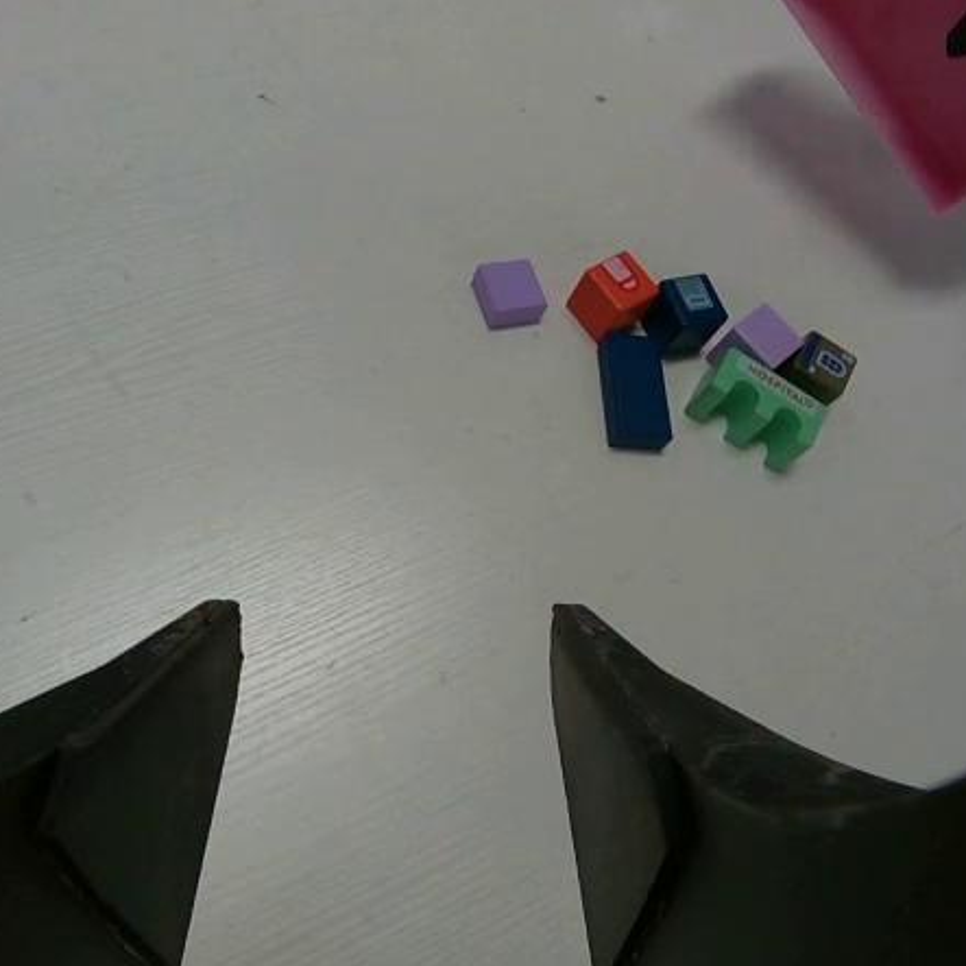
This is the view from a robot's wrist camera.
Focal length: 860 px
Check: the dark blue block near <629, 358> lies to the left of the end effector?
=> no
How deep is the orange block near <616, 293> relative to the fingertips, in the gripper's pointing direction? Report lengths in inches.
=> The orange block near <616, 293>: 11.1 inches.
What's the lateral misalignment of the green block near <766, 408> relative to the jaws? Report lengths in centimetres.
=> Best guess: 17.5 centimetres right.
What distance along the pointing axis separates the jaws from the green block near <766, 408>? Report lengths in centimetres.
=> 23.3 centimetres.
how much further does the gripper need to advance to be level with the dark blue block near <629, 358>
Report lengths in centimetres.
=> Approximately 26.1 centimetres.
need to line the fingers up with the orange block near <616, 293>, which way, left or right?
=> Going by the photo, right.
